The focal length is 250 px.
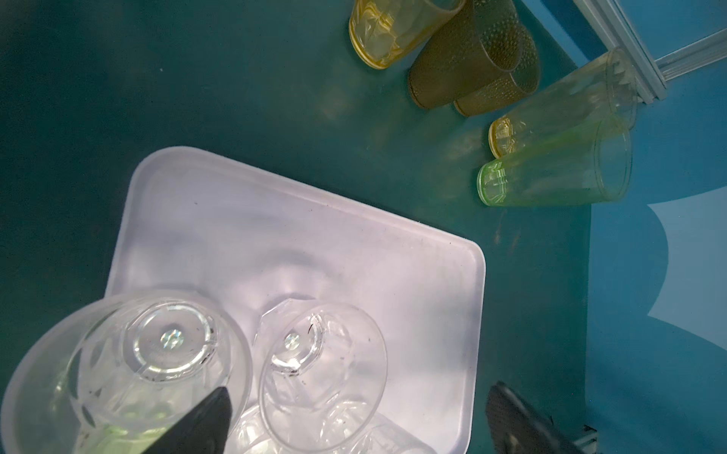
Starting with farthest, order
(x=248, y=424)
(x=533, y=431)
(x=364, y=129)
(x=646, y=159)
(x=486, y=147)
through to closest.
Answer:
(x=646, y=159)
(x=486, y=147)
(x=364, y=129)
(x=248, y=424)
(x=533, y=431)

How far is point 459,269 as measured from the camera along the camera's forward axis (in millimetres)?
339

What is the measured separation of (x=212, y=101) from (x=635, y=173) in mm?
776

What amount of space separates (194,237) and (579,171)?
1.201ft

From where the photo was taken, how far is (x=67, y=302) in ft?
0.52

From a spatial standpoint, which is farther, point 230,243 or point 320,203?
point 320,203

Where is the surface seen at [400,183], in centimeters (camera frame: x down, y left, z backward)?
(-7.0, -4.8, -29.4)

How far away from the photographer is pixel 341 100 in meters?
0.26

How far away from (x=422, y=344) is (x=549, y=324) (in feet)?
1.02

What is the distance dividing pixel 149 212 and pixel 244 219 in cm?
6.0

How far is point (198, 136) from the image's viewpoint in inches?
7.71

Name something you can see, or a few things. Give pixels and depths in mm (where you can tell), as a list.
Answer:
- short yellow glass (393, 31)
- tall yellow-green glass (551, 177)
- pale lilac tray (314, 243): 238 mm

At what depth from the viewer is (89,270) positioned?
0.541 feet

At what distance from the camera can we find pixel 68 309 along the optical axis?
6.29 inches

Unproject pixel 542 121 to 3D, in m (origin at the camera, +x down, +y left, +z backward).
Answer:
(-0.148, -0.229, -0.316)

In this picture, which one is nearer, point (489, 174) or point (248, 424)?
point (248, 424)

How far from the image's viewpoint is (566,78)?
0.31 m

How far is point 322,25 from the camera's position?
24.9 centimetres
